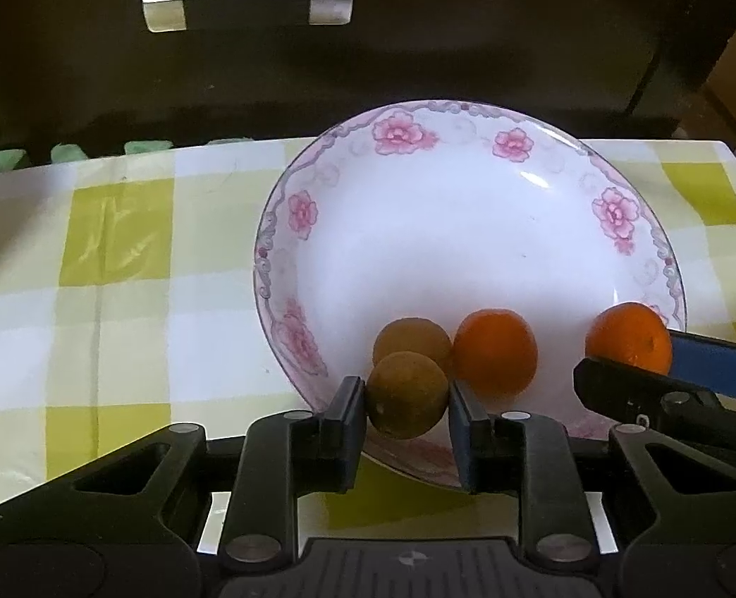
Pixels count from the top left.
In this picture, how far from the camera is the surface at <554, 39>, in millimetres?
238 millimetres
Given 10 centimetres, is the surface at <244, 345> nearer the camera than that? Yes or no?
No
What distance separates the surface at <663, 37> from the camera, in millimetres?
234 millimetres
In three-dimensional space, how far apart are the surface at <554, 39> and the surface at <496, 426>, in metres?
0.22 metres
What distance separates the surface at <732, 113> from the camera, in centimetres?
68 centimetres
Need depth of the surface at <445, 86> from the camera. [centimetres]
26 centimetres
